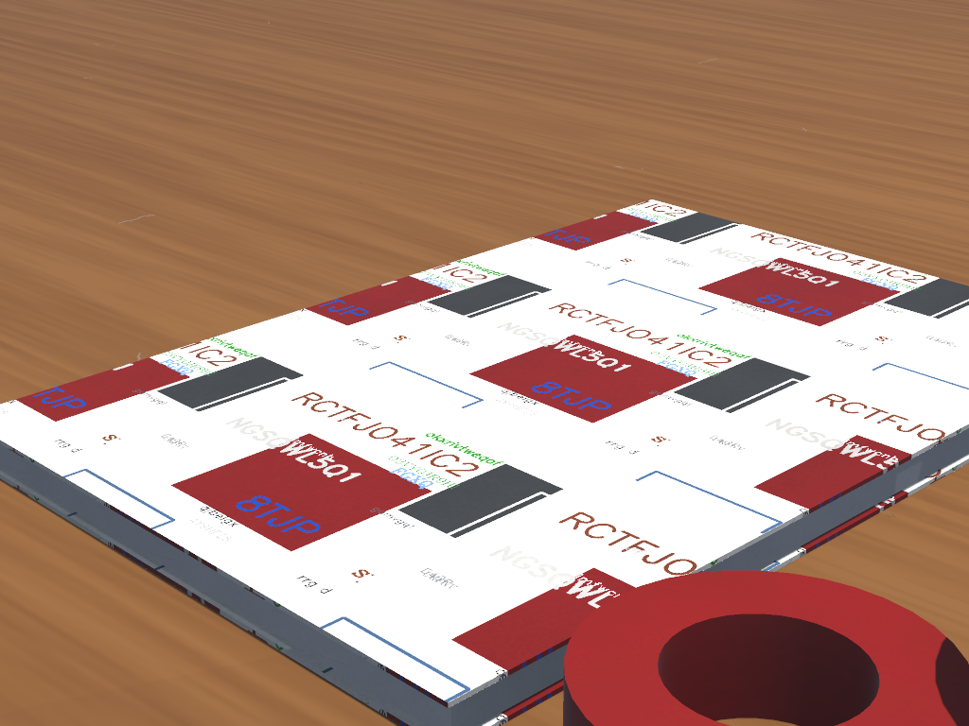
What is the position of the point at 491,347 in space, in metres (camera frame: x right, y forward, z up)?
(0.002, 0.397, 0.004)

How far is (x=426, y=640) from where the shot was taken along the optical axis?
28.0 centimetres

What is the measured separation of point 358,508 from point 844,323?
0.144m

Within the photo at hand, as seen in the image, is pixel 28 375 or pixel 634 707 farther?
pixel 28 375

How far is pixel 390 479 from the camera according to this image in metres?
0.334

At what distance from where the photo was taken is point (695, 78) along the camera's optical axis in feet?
2.248

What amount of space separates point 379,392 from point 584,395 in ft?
0.144

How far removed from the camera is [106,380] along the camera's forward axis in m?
0.380

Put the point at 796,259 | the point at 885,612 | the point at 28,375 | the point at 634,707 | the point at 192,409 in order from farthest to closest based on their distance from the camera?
the point at 796,259 → the point at 28,375 → the point at 192,409 → the point at 885,612 → the point at 634,707

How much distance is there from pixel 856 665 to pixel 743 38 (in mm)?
532

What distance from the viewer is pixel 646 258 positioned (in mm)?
455

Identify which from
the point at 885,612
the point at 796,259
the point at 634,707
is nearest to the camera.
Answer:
the point at 634,707

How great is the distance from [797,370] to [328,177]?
22.1cm

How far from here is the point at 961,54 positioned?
72.4cm

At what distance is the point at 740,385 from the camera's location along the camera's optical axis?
37.6cm

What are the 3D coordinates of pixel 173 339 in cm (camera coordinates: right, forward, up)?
(-7.7, 42.8, 0.6)

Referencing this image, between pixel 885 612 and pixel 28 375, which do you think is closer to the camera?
pixel 885 612

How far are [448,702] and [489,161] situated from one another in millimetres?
335

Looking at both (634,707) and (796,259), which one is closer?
(634,707)

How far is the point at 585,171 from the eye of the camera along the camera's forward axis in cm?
56.5

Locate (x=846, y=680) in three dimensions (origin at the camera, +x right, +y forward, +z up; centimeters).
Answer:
(5.5, 26.4, -4.8)

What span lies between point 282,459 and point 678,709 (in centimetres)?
12.3

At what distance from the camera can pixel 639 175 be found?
0.560 m
